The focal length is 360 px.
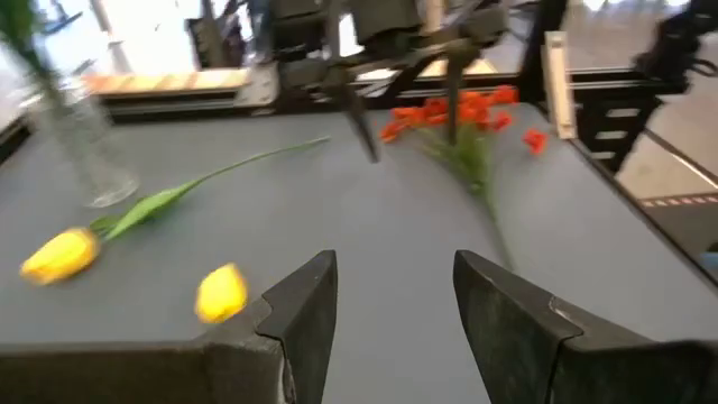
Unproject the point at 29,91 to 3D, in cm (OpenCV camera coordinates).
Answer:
(-29.0, -9.9, 31.3)

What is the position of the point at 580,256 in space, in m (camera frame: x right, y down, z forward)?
(0.202, 0.047, 0.335)

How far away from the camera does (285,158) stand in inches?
17.81

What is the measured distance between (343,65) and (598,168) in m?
0.340

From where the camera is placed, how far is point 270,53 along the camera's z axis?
1.617 feet

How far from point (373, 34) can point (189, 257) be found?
25.3 cm

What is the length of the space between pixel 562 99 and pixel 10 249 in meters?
0.667

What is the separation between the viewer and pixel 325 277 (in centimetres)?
8.6

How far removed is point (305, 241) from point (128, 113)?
0.361m

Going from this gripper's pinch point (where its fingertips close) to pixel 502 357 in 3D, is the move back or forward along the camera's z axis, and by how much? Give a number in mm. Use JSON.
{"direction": "back", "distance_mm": 32}

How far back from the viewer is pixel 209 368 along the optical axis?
0.037m

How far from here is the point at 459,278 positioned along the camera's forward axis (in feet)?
0.331

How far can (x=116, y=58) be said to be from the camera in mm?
2767

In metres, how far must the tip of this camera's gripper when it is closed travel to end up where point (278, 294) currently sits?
0.044

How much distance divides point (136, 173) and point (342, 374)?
34.7 centimetres

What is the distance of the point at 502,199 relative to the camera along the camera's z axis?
0.398 metres

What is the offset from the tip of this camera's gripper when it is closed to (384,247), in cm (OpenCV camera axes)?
(1.0, 2.0, 23.5)

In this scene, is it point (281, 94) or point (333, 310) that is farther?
point (281, 94)

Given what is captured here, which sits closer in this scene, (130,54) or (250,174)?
(250,174)

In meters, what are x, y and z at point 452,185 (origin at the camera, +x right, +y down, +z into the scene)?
(0.103, -0.023, 0.415)

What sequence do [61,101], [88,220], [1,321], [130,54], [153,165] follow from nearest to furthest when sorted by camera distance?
[1,321], [61,101], [88,220], [153,165], [130,54]

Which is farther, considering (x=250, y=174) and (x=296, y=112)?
(x=296, y=112)

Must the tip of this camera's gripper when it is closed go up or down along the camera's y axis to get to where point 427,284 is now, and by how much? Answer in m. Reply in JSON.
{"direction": "down", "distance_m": 0.049}

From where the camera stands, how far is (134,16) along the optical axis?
3.179 m

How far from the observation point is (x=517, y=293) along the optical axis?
0.249 ft

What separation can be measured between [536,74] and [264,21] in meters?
0.398

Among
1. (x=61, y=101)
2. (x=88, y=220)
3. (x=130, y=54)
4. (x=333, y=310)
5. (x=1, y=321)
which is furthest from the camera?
(x=130, y=54)
